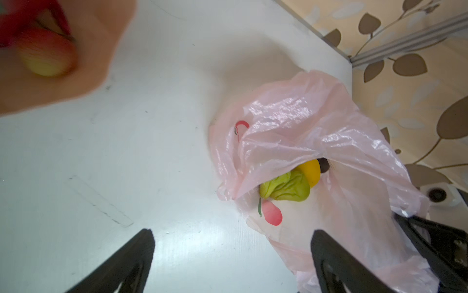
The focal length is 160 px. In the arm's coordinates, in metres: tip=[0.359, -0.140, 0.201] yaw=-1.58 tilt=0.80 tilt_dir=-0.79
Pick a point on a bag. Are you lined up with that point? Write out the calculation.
Bag: pixel (298, 121)
Where the gripper would land if it went straight down: (157, 191)
Error right in the image ≈ 0.179 m
Error up in the image ≈ 0.100 m
Image right, in the arm's axes = (cos(yaw), sin(yaw)) = (cos(-1.58), sin(-1.58)) = (-0.009, -1.000)
Image up, in the arm's axes = (-sin(yaw), cos(yaw)) = (1.000, -0.009)
Move = error right × image right + error up × image up = 0.179 × (-0.009, -1.000) + 0.100 × (1.000, -0.009) = (0.098, -0.180) m
Target = tip + move = (0.359, -0.140) + (0.098, -0.180) = (0.457, -0.320) m
Distance to move = √(0.098² + (-0.180)²) = 0.205 m
Lined up (within 0.02 m)? 0.205 ≥ 0.02, so no
